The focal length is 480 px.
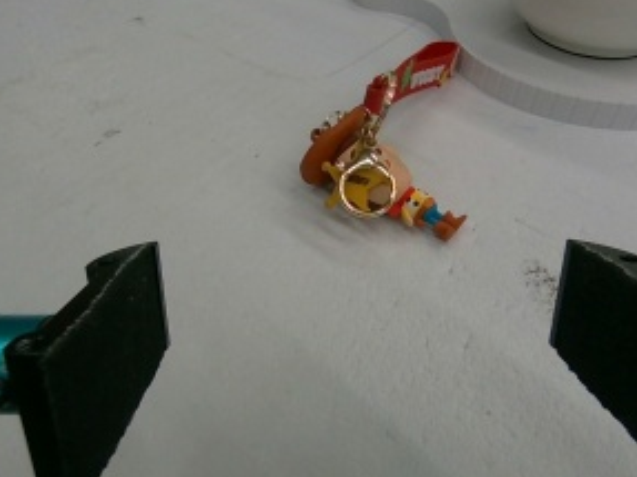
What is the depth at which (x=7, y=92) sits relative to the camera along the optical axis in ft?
0.935

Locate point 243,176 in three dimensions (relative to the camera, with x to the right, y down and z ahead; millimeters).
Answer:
(-36, -29, 227)

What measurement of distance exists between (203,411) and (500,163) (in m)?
0.175

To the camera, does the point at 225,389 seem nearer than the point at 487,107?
Yes

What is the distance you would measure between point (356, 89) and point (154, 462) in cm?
21.8

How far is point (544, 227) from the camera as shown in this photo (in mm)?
203

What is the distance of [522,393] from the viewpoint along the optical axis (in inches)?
5.95

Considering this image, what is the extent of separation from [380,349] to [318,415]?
0.102 feet

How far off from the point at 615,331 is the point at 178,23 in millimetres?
346

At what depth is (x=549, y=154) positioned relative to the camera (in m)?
0.237

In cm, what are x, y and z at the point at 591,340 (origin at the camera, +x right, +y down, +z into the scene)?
(5.1, 1.9, 9.1)

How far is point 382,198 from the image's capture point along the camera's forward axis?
19.6 cm

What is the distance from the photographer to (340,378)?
0.510ft

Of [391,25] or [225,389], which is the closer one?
[225,389]

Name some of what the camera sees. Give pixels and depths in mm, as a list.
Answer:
- keychain (371, 183): 195 mm

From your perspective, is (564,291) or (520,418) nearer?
(564,291)

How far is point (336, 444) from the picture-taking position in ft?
0.461

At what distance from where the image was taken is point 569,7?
0.252m
